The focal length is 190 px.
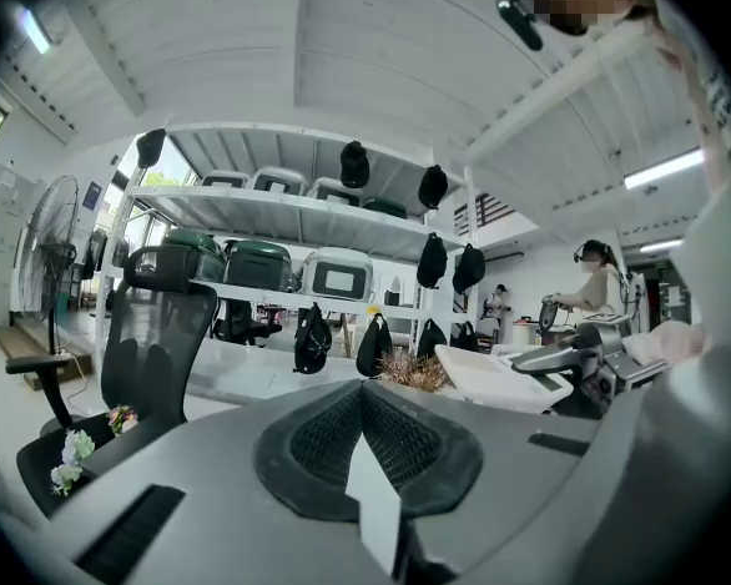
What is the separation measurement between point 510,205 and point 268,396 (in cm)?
328.2

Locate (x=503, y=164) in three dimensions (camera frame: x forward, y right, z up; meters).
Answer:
(1.781, 1.728, 1.587)

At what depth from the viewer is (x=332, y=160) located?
0.96 m

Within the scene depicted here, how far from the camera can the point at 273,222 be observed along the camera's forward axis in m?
0.98

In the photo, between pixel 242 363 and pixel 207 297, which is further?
pixel 242 363

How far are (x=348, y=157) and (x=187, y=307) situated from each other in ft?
2.89

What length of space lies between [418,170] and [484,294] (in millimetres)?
4646

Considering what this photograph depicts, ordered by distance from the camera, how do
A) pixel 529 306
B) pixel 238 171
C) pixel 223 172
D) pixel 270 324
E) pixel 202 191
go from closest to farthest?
pixel 202 191 → pixel 223 172 → pixel 238 171 → pixel 270 324 → pixel 529 306

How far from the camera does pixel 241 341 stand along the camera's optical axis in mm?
1375

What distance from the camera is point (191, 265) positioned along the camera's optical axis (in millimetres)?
659

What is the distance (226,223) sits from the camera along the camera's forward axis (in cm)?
102.2

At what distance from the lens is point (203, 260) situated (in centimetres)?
70.7

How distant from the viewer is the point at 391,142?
1544 millimetres

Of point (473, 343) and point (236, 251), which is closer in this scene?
point (236, 251)

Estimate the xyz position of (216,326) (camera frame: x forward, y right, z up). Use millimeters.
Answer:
(1347, -1282, -295)

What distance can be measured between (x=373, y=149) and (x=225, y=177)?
2.704 feet

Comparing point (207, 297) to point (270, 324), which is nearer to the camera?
point (207, 297)

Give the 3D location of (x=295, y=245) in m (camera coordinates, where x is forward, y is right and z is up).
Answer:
(1.308, -0.517, 0.351)

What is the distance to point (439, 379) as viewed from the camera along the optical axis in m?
0.49

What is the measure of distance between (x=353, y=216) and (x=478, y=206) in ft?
15.38

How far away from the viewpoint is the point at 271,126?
70.7cm

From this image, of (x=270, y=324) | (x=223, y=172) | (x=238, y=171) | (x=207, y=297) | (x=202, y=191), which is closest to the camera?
(x=207, y=297)

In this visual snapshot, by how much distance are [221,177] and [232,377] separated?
1.03 meters
